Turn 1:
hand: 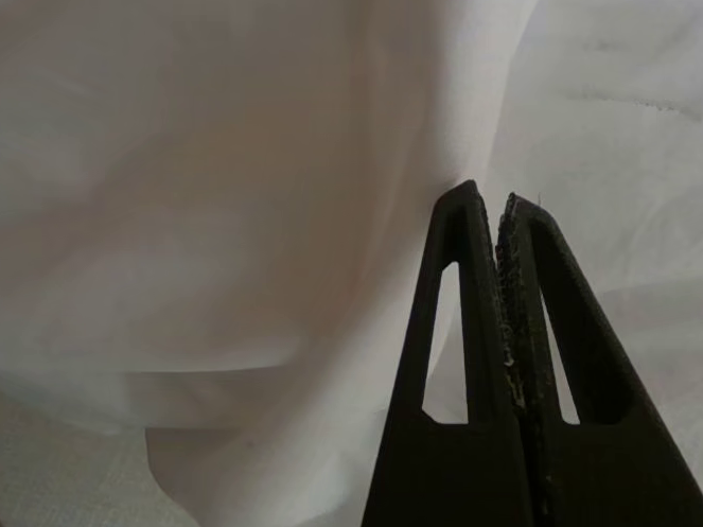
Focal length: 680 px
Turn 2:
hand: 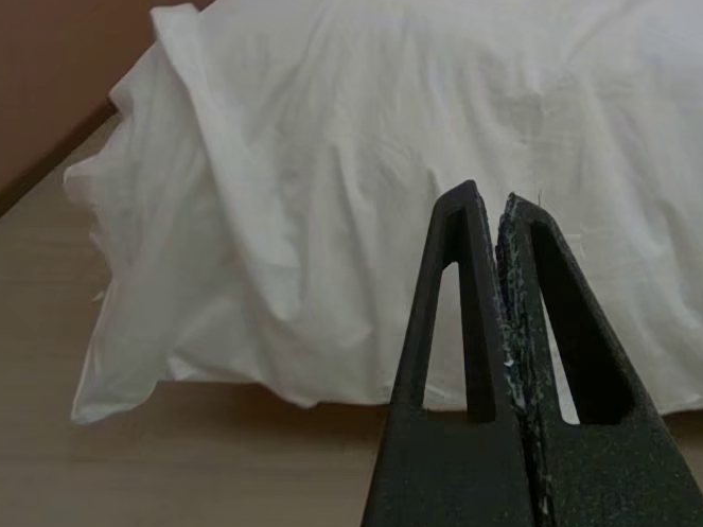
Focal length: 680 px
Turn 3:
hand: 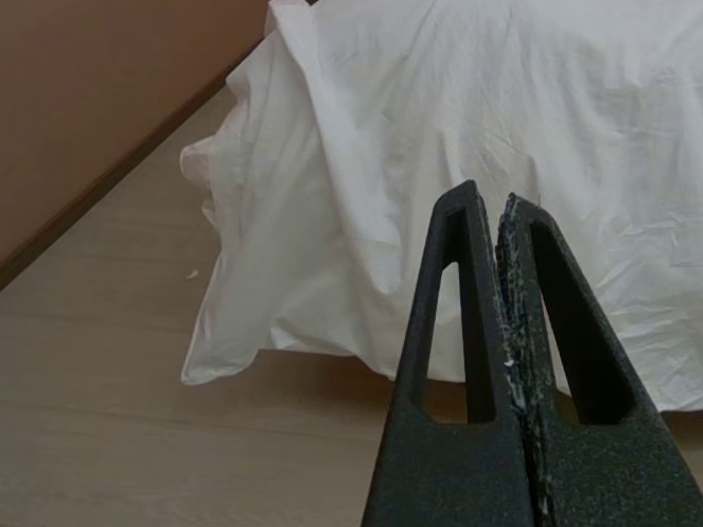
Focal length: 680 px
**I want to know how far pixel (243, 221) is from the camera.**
roughly 33.9 inches

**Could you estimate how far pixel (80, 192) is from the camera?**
roughly 61.7 inches

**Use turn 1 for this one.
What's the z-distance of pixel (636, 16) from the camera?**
roughly 5.1 inches

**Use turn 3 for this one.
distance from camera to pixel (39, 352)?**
roughly 47.2 inches

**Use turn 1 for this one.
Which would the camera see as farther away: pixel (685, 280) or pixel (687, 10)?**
pixel (685, 280)

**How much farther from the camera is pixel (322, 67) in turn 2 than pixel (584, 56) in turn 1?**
23.0 inches

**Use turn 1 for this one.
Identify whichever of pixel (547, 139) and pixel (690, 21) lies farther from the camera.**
pixel (547, 139)

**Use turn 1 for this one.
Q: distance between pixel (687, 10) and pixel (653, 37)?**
roughly 0.3 inches

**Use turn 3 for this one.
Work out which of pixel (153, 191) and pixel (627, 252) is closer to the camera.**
pixel (627, 252)

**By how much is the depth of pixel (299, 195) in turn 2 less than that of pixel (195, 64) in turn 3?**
50.7 inches

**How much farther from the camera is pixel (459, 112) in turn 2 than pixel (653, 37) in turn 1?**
21.8 inches

